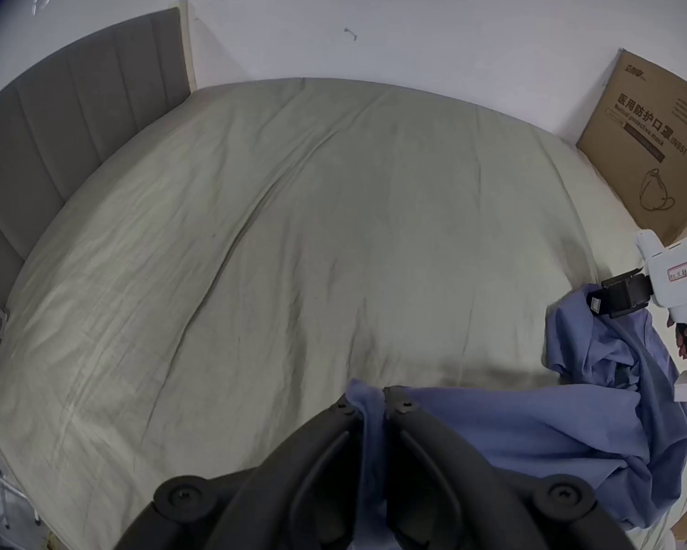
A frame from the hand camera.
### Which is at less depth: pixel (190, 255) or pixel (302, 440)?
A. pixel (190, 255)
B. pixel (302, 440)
B

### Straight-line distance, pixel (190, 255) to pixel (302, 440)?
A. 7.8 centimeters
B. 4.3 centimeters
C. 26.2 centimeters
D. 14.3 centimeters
C

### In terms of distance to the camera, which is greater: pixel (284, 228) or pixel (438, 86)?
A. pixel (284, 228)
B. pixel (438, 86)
B

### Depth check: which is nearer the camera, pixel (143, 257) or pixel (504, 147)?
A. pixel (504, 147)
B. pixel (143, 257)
B

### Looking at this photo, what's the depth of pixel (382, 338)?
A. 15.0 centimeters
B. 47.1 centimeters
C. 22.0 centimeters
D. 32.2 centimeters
C

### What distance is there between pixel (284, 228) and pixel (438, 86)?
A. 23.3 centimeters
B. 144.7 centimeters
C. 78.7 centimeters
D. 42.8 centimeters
C

